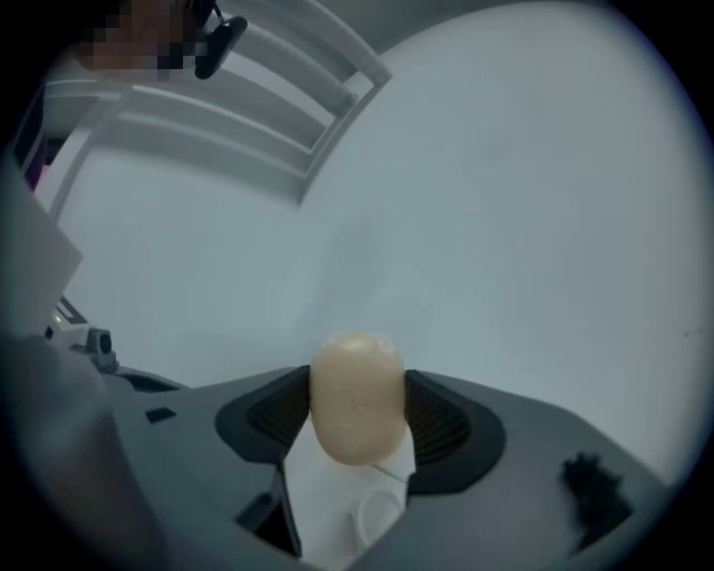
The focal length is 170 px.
### Tell me how far into the scene the spot at (x=337, y=406) sits, measured from the camera. I need it in inches. Number only.
3.2

### Any soap in view? Return a boolean.
True

### Which is closer to where the photo was taken from, the spot at (x=428, y=346) or the spot at (x=270, y=339)?
spot at (x=428, y=346)

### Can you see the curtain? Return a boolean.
False

